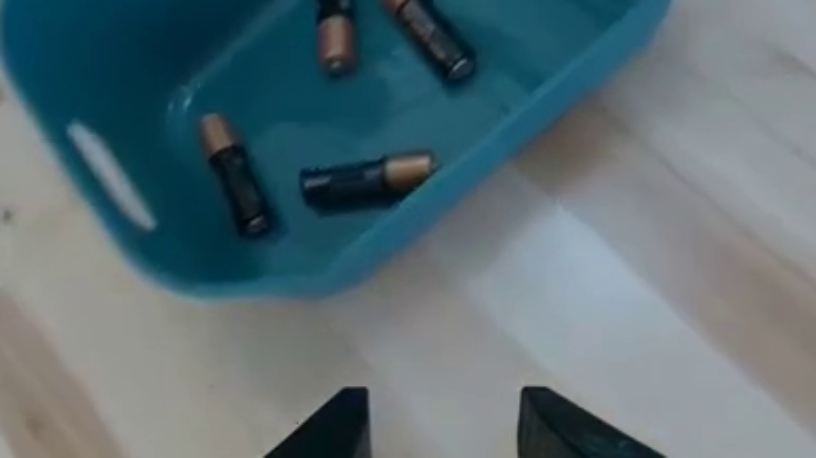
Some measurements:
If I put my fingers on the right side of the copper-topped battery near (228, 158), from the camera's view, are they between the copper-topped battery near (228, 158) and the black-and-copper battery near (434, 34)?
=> yes
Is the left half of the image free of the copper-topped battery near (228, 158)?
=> no
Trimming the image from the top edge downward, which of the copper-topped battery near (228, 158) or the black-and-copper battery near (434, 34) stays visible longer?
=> the copper-topped battery
